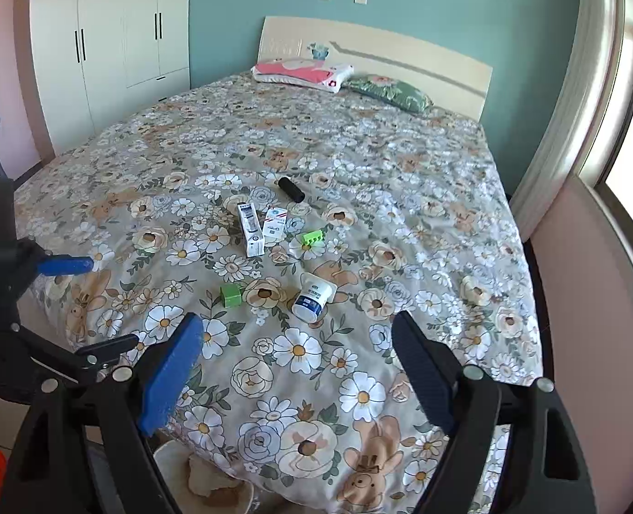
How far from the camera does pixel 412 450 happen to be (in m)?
0.354

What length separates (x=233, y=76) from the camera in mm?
1655

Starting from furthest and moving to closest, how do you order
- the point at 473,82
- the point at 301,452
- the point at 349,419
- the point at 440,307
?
1. the point at 473,82
2. the point at 440,307
3. the point at 349,419
4. the point at 301,452

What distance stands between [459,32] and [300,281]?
2029 mm

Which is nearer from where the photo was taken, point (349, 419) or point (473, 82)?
point (349, 419)

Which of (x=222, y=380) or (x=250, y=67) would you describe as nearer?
(x=222, y=380)

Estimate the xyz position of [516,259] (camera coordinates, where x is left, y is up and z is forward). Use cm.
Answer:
(-59.7, -1.6, 68.3)

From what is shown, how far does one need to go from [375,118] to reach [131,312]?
1.345 m

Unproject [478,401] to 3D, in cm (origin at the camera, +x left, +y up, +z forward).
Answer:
(-4.7, -4.2, 6.4)

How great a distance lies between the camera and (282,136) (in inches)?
39.59

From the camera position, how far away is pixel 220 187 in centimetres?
71.4

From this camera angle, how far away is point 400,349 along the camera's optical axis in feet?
0.361

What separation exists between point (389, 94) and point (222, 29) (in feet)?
5.517

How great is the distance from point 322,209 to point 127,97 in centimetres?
224.3

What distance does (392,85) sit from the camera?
1476 millimetres

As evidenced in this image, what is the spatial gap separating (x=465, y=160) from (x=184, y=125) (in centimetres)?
126.6

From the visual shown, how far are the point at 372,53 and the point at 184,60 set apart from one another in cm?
183.6

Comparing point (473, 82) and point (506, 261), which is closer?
point (506, 261)

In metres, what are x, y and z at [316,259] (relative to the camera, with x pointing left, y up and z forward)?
(0.001, -0.004, 0.595)

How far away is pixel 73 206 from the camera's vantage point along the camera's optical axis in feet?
1.927

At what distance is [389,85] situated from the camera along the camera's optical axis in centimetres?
147.7

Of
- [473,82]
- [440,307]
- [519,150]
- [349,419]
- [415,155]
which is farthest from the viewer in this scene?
[519,150]

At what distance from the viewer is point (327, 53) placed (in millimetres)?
1689
